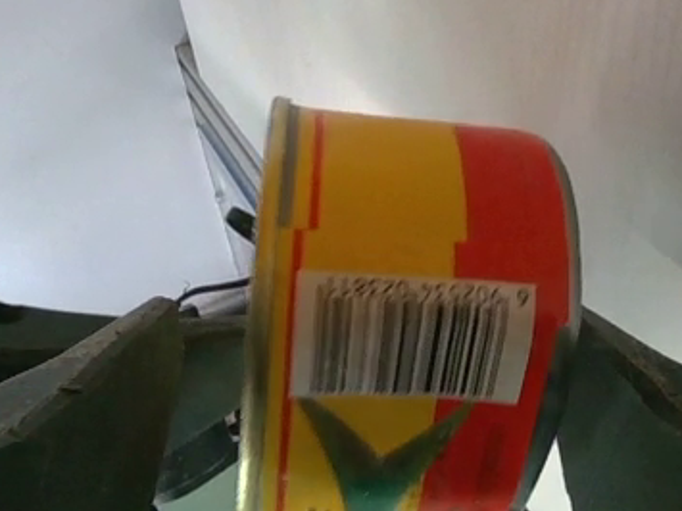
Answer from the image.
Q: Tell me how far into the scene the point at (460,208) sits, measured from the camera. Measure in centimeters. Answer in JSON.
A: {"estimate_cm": 10}
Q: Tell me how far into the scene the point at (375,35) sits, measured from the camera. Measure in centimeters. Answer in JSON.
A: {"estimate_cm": 24}
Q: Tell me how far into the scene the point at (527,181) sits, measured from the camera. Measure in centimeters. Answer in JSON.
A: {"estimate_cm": 11}
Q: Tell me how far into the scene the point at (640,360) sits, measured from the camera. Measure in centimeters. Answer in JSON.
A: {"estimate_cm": 11}
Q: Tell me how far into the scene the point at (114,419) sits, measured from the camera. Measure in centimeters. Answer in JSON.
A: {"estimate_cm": 11}
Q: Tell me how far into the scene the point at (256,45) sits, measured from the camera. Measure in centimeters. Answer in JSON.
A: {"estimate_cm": 38}
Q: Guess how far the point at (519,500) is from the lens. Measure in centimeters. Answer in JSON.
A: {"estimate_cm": 11}
